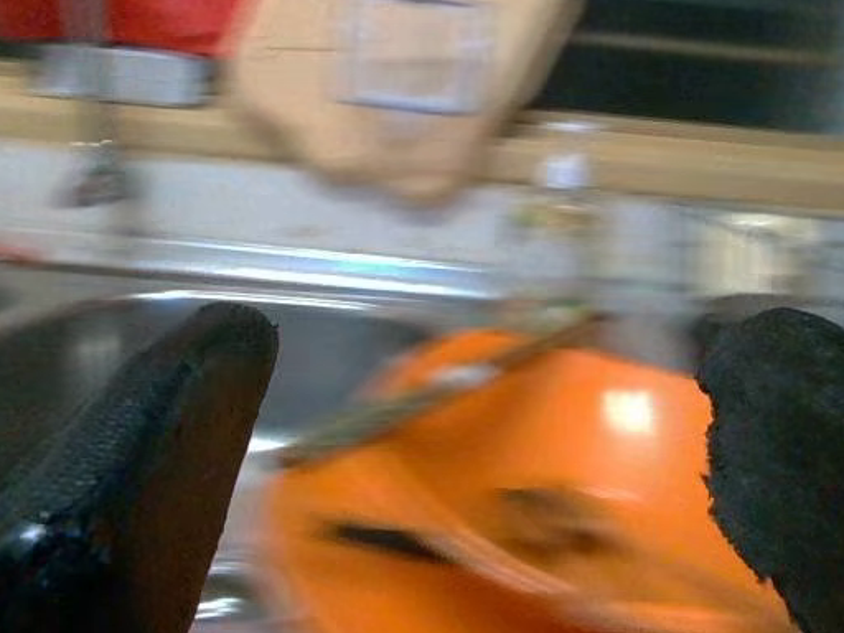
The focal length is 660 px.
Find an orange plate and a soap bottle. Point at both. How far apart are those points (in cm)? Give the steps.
Orange plate: pixel (597, 422), depth ≈ 33.8 cm
Soap bottle: pixel (549, 244), depth ≈ 52.9 cm
Difference across the image ≈ 9.7 cm
Depth difference = 52.9 - 33.8 = 19.1 cm
Distance = sqrt(difference across the image^2 + depth difference^2) = sqrt(9.7^2 + 19.1^2) = 21.4 cm
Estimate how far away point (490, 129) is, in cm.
64.1
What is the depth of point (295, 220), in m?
0.662
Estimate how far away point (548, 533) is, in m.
0.283
